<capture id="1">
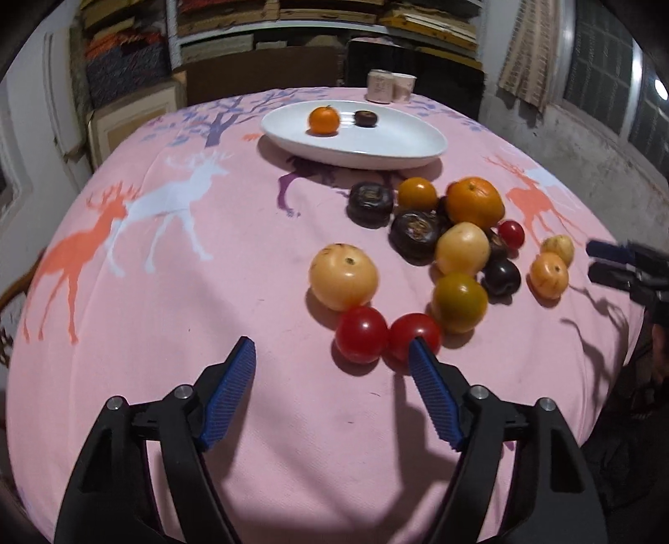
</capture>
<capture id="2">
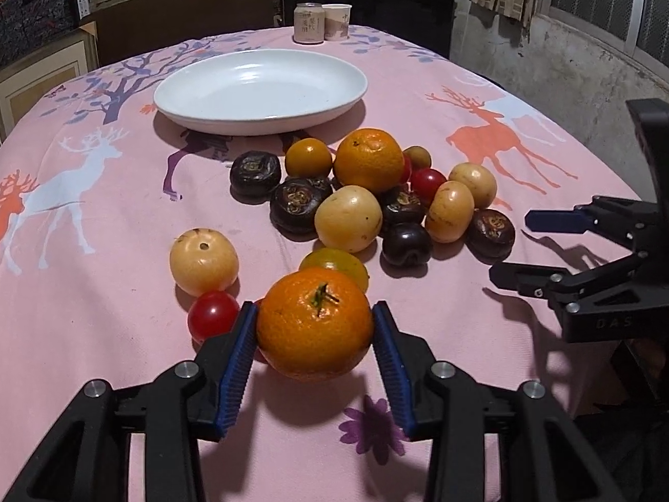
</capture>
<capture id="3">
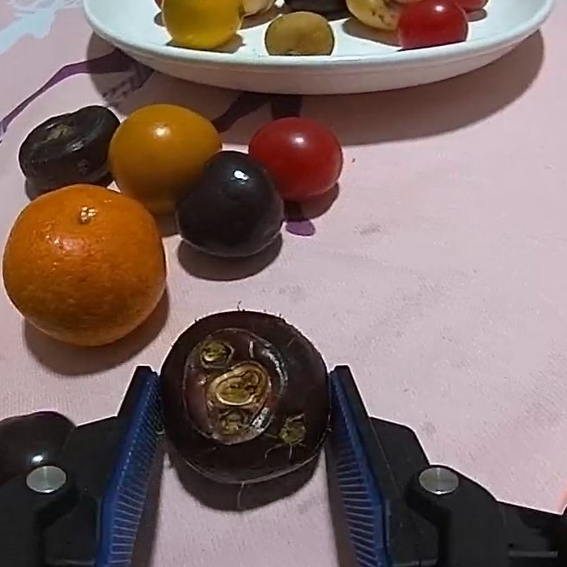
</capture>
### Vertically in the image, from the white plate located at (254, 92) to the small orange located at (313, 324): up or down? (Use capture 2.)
down

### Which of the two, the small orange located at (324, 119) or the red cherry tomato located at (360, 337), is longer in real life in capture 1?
small orange

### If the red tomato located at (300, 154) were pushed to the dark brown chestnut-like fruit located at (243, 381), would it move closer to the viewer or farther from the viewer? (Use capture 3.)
closer

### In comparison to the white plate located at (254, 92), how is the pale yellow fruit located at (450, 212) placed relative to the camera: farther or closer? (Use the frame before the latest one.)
closer

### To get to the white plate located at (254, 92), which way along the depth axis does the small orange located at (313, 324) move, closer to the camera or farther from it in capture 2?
farther

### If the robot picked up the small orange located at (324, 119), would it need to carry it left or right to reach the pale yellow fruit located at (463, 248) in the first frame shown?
right

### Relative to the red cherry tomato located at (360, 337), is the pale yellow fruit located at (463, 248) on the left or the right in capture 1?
right

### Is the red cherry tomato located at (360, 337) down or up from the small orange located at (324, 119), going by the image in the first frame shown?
down

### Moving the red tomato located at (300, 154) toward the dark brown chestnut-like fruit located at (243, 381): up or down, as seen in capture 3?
down

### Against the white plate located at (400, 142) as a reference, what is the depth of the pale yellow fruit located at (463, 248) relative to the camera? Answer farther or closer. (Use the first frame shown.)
closer

